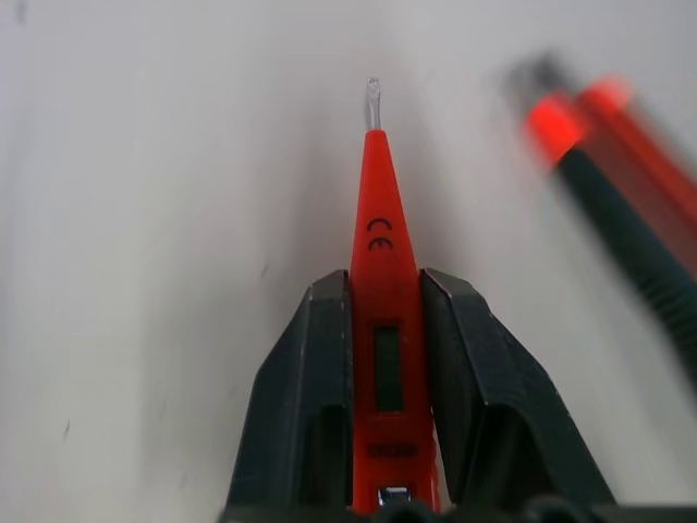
What's the depth to the point at [478, 498]?
Answer: 6.6 centimeters.
Given the point at [499, 331] and the point at [144, 399], return the one farther from the camera.
Answer: The point at [144, 399].
How far away does the point at [577, 302] sit from the point where this was shot?
Answer: 10.6 centimeters.
What's the range from the camera to the point at [109, 478]?
Answer: 9.4 centimeters.
